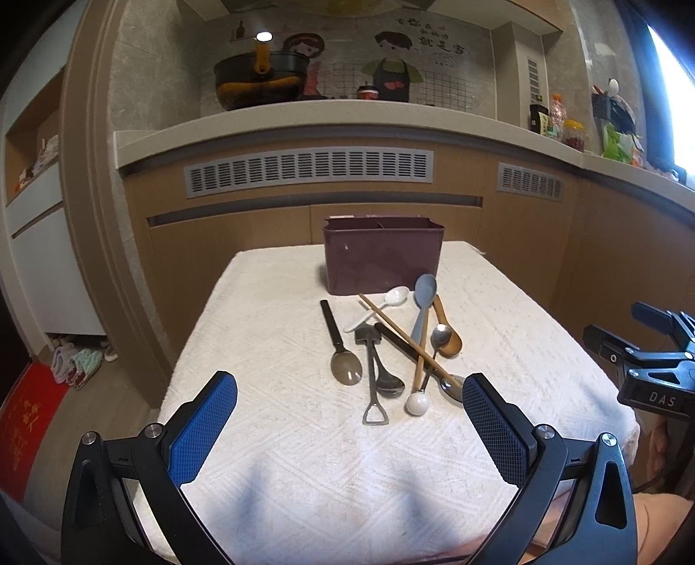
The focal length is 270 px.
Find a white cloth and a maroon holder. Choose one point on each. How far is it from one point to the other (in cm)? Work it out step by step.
White cloth: at (298, 483), depth ~ 16.9 cm
Maroon holder: at (372, 254), depth ~ 38.8 cm
Gap across the image ~ 22.0 cm
Depth gap = 38.8 - 16.9 = 21.9 cm
Distance = sqrt(gap across the image**2 + depth gap**2) = sqrt(22.0**2 + 21.9**2) = 31.0 cm
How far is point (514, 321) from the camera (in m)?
0.345
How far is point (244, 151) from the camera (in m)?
0.505
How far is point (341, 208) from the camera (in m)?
0.598
